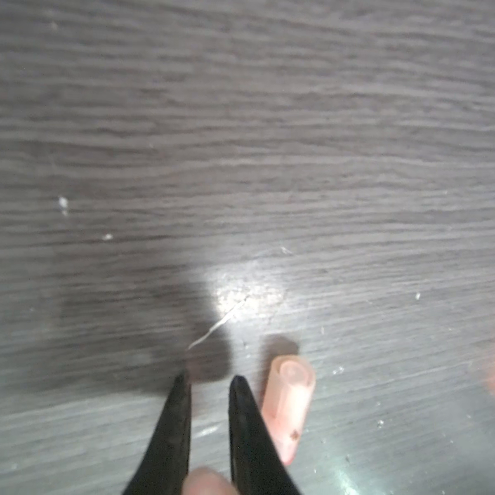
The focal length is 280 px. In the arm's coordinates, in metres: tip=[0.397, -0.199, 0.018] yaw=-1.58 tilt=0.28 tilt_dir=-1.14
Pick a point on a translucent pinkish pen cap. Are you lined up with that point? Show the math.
Translucent pinkish pen cap: at (293, 377)
Going straight down, the gripper lands at: (202, 384)
Gap right in the image ≈ 0.030 m
Gap up in the image ≈ 0.003 m
Image right, in the arm's axes = (cos(yaw), sin(yaw)) = (cos(-1.58), sin(-1.58)) = (-0.009, -1.000)
Image up, in the arm's axes = (-sin(yaw), cos(yaw)) = (1.000, -0.009)
Move = gap right × image right + gap up × image up = 0.030 × (-0.009, -1.000) + 0.003 × (1.000, -0.009) = (0.003, -0.030) m
Goal = tip + move = (0.397, -0.199) + (0.003, -0.030) = (0.400, -0.229) m
Length of the move = √(0.003² + (-0.030)²) = 0.030 m
Lined up (within 0.02 m)? 0.030 ≥ 0.02, so no
